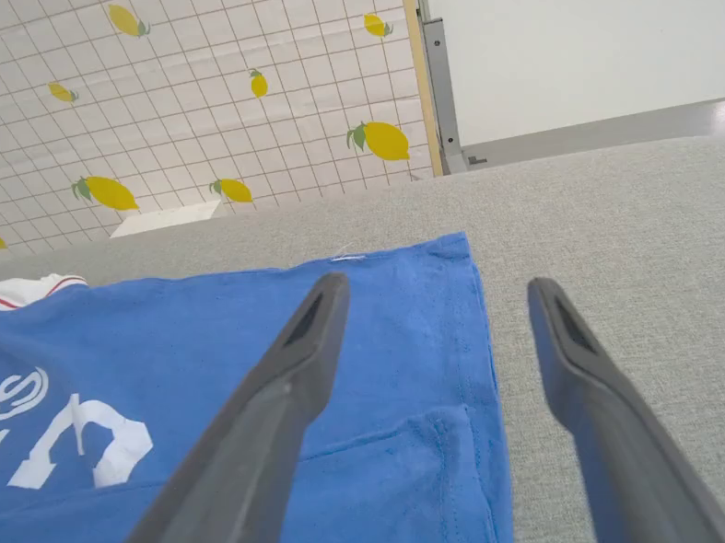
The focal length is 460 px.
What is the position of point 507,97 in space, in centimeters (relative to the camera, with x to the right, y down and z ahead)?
(33.3, -40.2, 99.0)

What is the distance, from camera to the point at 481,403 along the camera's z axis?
0.217m

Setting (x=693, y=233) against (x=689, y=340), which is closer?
(x=689, y=340)

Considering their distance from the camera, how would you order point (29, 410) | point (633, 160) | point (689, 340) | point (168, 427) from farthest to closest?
1. point (633, 160)
2. point (29, 410)
3. point (168, 427)
4. point (689, 340)

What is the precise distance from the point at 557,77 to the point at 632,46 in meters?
0.170

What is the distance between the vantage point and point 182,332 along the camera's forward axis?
31.3 centimetres

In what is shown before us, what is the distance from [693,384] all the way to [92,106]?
3.341 ft

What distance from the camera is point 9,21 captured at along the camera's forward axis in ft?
2.606

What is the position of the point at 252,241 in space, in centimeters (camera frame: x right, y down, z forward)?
(-9.2, -2.6, 40.0)

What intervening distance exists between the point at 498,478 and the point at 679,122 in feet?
3.891

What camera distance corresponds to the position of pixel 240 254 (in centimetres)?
38.5

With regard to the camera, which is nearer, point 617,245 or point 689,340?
point 689,340

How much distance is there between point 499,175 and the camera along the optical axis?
16.01 inches

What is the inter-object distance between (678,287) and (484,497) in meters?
0.171

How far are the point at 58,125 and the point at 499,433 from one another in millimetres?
1022

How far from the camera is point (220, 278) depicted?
0.342 meters

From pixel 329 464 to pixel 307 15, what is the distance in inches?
29.64

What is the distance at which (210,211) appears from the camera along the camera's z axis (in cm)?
97.1

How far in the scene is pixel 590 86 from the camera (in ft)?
3.155

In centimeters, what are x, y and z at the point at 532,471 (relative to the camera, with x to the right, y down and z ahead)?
(7.3, 8.6, 19.0)

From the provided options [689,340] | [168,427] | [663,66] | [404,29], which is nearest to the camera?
[689,340]

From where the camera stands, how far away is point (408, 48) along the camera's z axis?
774mm
